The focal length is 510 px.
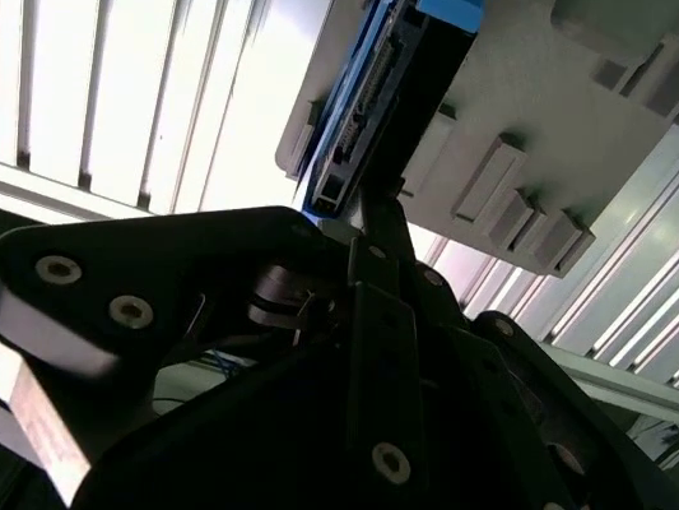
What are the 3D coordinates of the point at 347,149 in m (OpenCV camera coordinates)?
(0.002, -0.032, 0.153)

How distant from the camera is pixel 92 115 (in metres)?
0.31

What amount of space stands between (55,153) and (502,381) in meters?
0.33

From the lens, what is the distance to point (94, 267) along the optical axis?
79mm

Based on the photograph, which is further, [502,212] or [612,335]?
[612,335]

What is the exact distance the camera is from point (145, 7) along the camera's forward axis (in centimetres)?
27.4

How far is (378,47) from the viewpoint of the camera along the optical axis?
5.48 inches

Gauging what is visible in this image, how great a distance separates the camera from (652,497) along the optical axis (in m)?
0.09

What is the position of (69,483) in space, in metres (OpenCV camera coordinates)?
(-0.036, 0.031, 0.067)

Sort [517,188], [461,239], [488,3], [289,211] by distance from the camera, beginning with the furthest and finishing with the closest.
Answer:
[461,239] > [517,188] > [488,3] > [289,211]

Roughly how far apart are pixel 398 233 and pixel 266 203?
20.8 centimetres

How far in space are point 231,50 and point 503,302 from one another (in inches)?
10.01

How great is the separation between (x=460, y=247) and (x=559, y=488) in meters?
0.28

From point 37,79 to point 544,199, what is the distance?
32.0 cm

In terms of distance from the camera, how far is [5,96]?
0.995 feet

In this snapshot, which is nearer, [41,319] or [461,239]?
[41,319]

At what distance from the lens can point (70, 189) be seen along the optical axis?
0.34m

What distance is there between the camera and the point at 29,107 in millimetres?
308

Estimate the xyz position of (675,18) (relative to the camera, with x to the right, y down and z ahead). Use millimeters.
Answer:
(93, -65, 139)

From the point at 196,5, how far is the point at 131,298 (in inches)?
9.75

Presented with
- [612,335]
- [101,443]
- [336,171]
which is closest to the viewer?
[101,443]

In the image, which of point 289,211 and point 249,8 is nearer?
point 289,211

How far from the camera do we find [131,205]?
13.48 inches
